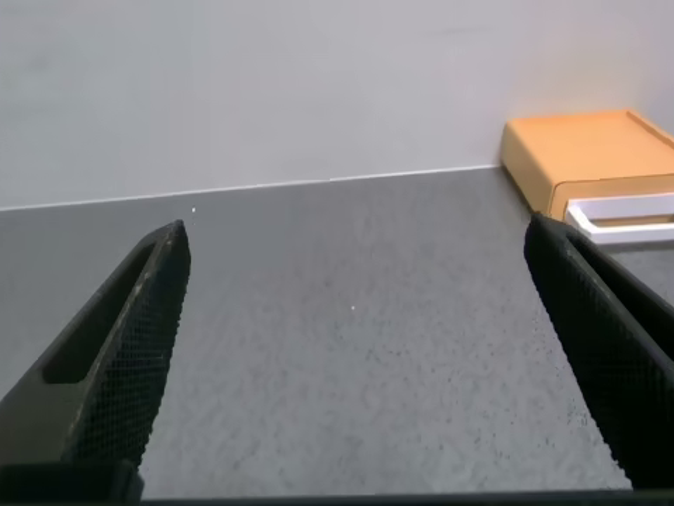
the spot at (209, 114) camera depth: 72.6 centimeters.
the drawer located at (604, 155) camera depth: 61.5 centimeters.
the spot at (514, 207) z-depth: 66.7 centimeters.
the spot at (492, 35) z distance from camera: 66.3 centimeters.
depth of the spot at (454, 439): 38.9 centimeters.
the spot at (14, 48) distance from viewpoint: 66.9 centimeters.
